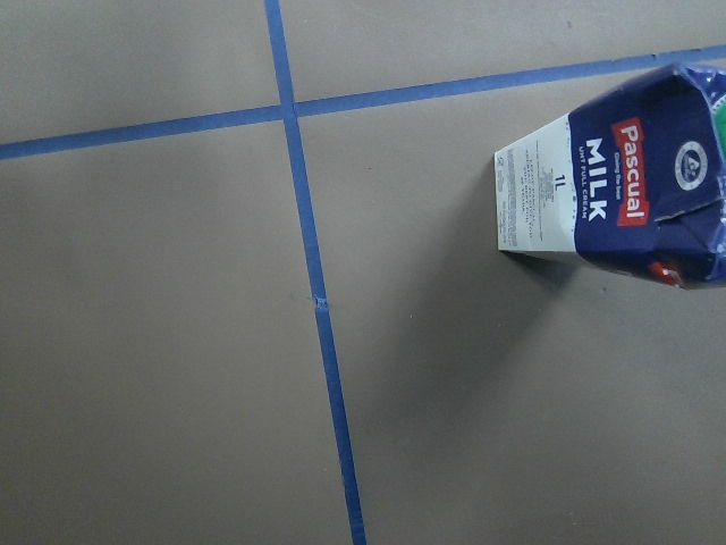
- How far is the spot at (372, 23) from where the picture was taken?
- 36.2 centimetres
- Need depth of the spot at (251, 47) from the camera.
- 35.7 centimetres
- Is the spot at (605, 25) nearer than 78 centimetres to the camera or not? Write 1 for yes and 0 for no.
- 1
